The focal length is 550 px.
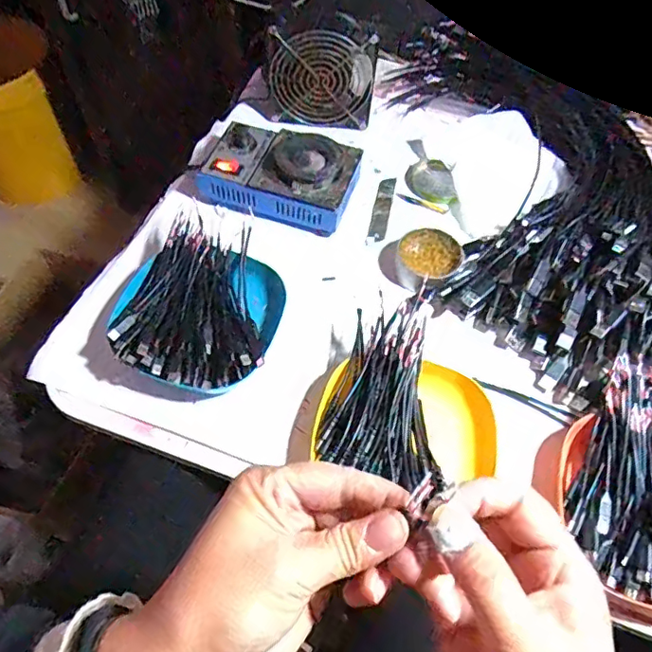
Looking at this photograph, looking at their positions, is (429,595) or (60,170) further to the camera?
(60,170)

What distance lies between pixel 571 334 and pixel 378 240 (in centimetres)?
20.7

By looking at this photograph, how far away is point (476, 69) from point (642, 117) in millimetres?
212

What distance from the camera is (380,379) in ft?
1.412

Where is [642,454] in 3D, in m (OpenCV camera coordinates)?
(0.232, 0.094, 0.401)

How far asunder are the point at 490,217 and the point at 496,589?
44.0cm

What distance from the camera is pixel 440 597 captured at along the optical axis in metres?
0.247

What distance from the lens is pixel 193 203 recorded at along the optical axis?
1.696ft

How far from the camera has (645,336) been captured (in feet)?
1.481

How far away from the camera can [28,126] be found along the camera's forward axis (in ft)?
3.977

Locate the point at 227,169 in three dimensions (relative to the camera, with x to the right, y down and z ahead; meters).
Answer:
(-0.100, -0.160, 0.558)

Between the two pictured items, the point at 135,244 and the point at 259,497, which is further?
the point at 135,244

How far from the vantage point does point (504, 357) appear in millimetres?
499

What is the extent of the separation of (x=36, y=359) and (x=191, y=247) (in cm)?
16.6

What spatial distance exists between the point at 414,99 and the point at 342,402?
41.8 cm

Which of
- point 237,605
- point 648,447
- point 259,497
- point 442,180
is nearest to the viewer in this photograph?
point 237,605

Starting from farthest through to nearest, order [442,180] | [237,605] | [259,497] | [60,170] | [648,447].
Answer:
[60,170] > [442,180] > [648,447] > [259,497] > [237,605]

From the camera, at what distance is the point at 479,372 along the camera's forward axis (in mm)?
501

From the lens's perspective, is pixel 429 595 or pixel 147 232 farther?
pixel 147 232

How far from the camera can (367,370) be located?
43.3 cm

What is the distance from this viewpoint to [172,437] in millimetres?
442

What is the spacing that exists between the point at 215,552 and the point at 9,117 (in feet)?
4.053

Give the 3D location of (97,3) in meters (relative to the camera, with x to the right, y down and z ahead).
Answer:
(-0.407, -0.574, 0.974)
